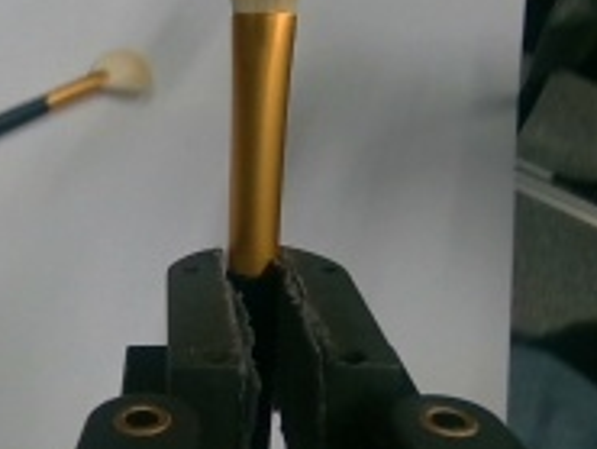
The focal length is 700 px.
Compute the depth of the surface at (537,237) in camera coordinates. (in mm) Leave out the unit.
1414
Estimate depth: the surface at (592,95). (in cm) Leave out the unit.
180.8
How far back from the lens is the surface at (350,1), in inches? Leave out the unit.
16.9
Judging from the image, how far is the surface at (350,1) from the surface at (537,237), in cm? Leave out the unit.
108.0
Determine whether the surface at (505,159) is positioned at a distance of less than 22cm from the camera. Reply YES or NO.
NO
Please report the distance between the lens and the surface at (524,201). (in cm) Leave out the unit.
146.3
